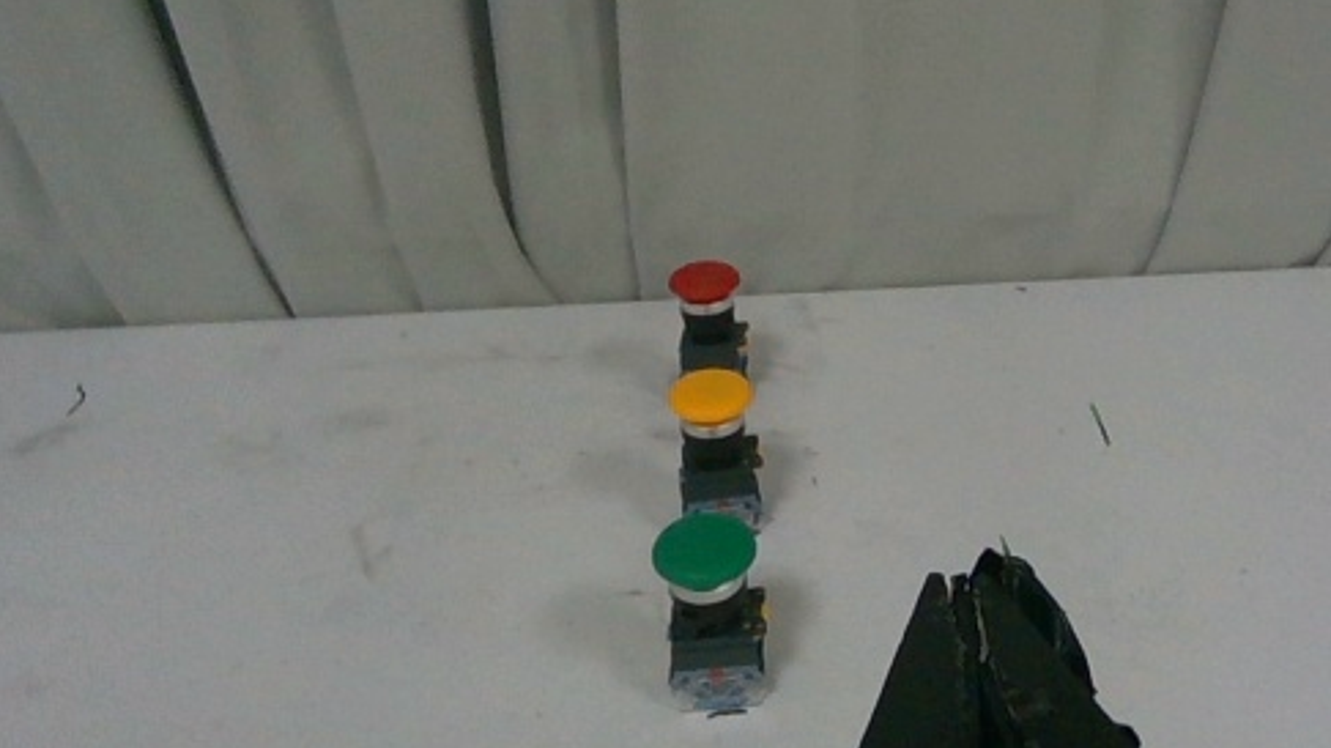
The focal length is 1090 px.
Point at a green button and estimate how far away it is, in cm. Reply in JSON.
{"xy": [702, 554], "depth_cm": 40.7}
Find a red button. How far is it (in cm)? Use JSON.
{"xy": [707, 280], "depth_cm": 58.3}
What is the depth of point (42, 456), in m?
0.595
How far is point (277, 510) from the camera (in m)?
0.548
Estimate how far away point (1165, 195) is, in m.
0.685
